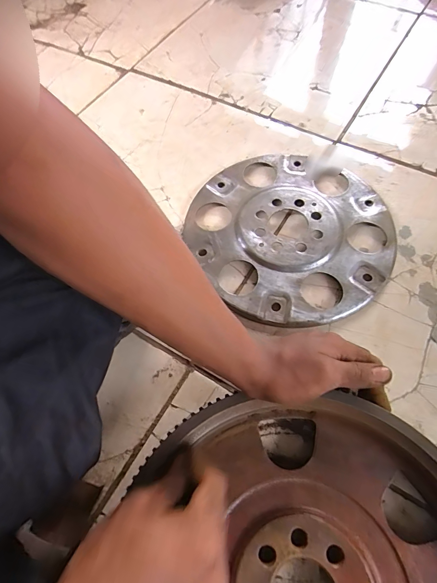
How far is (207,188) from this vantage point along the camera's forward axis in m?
0.495

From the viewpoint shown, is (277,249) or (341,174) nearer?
(277,249)

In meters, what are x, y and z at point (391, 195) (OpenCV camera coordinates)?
(0.232, -0.128, 0.463)

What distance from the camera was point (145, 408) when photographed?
14.36 inches

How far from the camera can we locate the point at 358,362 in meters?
0.301

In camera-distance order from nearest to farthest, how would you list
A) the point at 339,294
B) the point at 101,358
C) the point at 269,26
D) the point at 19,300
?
the point at 19,300 → the point at 101,358 → the point at 339,294 → the point at 269,26

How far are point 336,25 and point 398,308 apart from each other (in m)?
0.617

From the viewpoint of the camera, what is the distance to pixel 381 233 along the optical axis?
439mm

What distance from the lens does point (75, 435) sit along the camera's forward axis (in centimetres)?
25.9

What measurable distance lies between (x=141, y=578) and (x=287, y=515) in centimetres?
14.1

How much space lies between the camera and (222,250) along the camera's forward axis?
17.26 inches

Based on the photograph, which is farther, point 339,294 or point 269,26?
point 269,26

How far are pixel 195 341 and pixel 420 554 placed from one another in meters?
0.247

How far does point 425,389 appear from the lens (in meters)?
0.354

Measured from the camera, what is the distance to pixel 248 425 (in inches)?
13.08

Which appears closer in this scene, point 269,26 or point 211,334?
point 211,334

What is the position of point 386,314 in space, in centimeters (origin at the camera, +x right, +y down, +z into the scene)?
(19.1, 2.6, 39.4)

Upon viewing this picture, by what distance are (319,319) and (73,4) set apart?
0.887 metres

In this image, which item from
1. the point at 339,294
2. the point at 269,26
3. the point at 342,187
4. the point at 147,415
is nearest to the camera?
the point at 147,415

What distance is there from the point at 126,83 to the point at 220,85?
0.176m

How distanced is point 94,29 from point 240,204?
1.855ft

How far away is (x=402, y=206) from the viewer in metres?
0.454

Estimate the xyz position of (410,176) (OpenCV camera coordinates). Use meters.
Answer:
(0.268, -0.161, 0.483)
